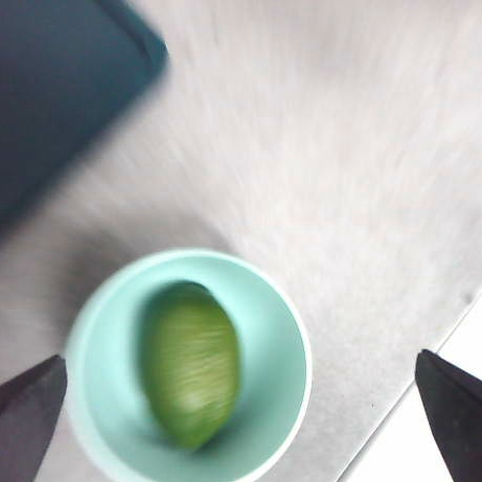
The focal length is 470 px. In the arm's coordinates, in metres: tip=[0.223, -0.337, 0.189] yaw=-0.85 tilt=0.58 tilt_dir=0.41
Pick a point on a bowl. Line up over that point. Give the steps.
Bowl: pixel (271, 399)
Going straight down, the gripper lands at: (197, 355)
Error right in the image ~ 0.041 m
Error up in the image ~ -0.026 m
Image right, in the arm's axes = (cos(yaw), sin(yaw)) = (cos(-0.85), sin(-0.85)) = (0.660, -0.751)
Image up, in the arm's axes = (-sin(yaw), cos(yaw)) = (0.751, 0.660)
Move = error right * image right + error up * image up = 0.041 * (0.660, -0.751) + (-0.026) * (0.751, 0.660) = (0.008, -0.048) m
Target = tip + move = (0.223, -0.337) + (0.008, -0.048) = (0.231, -0.385) m
Length of the move = sqrt(0.008**2 + (-0.048)**2) = 0.049 m
Already lined up (within 0.02 m)? 0.049 >= 0.02, so no
